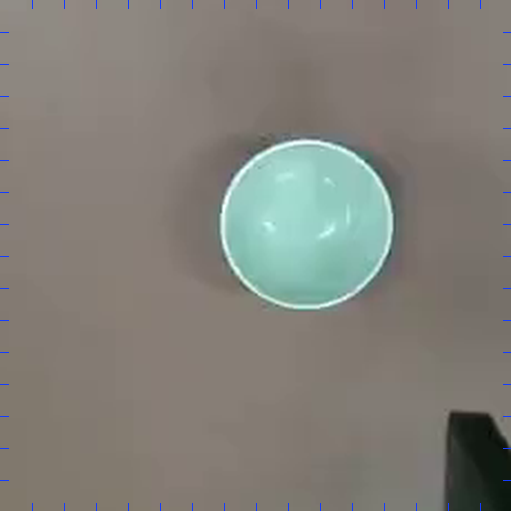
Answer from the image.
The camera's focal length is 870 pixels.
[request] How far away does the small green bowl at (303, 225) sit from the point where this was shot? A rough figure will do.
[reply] around 645 millimeters
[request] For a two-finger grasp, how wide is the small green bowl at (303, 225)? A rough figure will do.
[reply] around 123 millimeters
